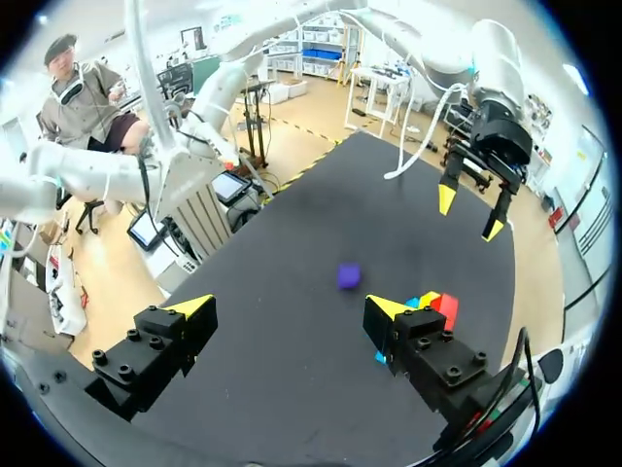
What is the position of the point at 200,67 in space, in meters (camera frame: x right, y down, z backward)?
(-0.541, -0.886, -0.793)

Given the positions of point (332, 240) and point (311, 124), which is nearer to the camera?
point (332, 240)

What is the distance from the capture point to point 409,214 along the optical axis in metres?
0.430

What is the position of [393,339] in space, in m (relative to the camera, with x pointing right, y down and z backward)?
(0.038, 0.044, -0.066)

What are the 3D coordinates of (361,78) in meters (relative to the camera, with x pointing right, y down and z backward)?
(1.166, -2.730, -2.937)

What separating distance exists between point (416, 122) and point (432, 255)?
3164mm

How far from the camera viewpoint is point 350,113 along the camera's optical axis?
2.447 meters

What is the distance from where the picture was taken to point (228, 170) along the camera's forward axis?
112.1cm

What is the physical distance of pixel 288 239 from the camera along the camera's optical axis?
38.9cm

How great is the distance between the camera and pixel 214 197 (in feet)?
2.173

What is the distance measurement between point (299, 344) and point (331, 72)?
462.7 centimetres

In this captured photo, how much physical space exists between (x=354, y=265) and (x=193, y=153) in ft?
1.652

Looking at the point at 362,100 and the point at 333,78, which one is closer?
the point at 362,100

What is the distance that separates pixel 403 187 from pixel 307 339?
0.430m

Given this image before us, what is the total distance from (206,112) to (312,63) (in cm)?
437.0

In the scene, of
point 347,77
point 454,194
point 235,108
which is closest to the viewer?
point 454,194

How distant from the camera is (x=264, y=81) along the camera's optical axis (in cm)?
108.7

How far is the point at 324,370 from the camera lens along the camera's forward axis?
0.253 meters

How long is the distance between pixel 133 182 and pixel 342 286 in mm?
542

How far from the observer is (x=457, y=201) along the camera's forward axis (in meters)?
0.461

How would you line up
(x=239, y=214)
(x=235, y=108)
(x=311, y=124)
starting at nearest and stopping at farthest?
(x=239, y=214) < (x=311, y=124) < (x=235, y=108)

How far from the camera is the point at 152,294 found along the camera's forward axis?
3.342 ft

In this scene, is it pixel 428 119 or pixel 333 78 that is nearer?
pixel 428 119
